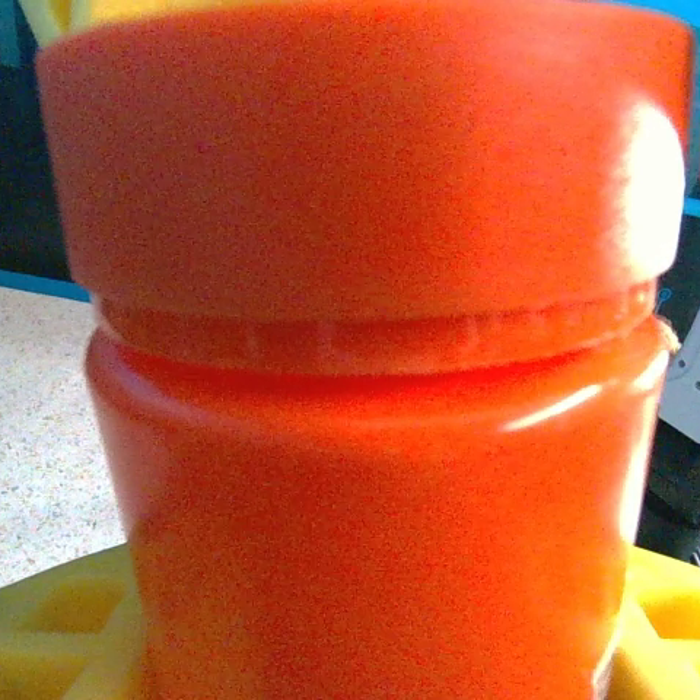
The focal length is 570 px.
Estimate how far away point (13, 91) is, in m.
0.606
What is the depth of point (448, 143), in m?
0.041
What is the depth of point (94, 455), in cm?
45.4
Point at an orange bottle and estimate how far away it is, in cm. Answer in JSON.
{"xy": [372, 226], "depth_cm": 4.2}
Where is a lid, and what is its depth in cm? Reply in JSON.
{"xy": [369, 159], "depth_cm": 4.0}
